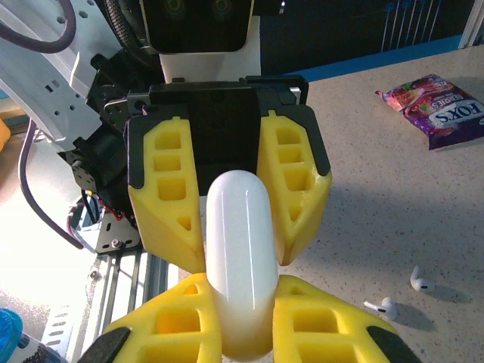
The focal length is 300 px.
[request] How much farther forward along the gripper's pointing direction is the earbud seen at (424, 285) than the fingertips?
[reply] 16.9 centimeters.
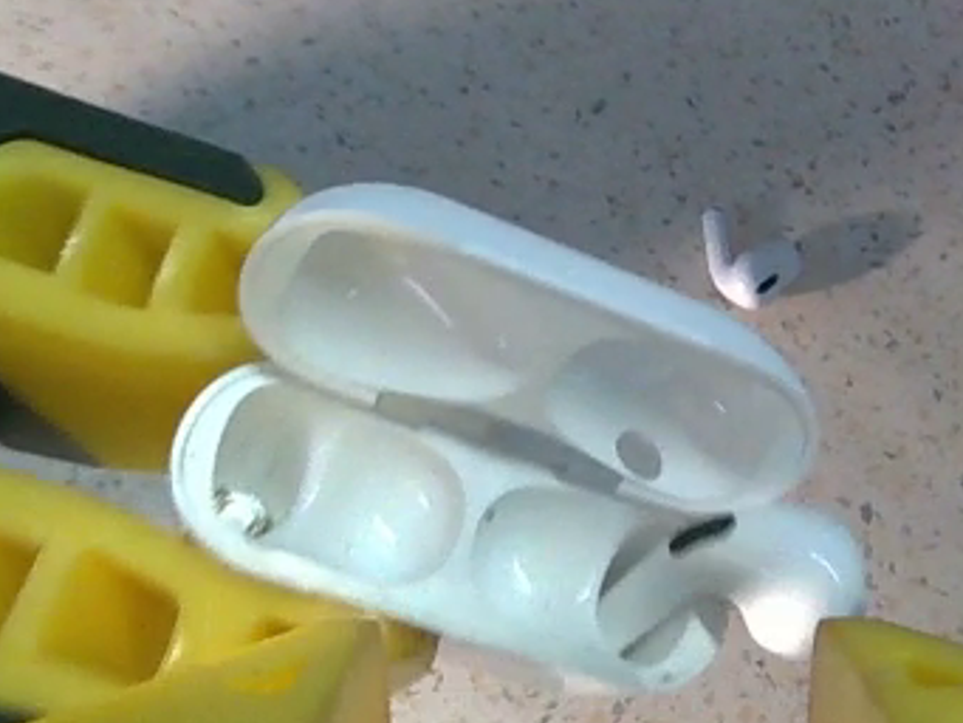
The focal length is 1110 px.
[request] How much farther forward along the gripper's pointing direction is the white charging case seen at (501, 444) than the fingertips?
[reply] 2.6 centimeters.
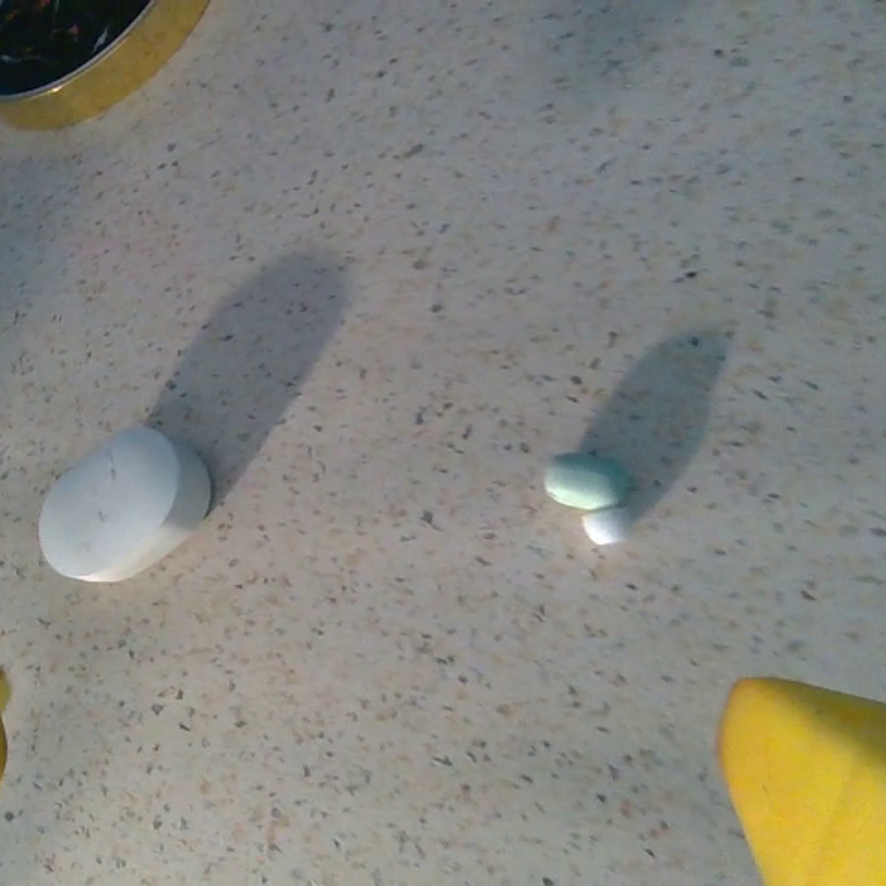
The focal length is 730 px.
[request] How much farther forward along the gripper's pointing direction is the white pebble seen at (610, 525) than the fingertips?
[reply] 9.3 centimeters.
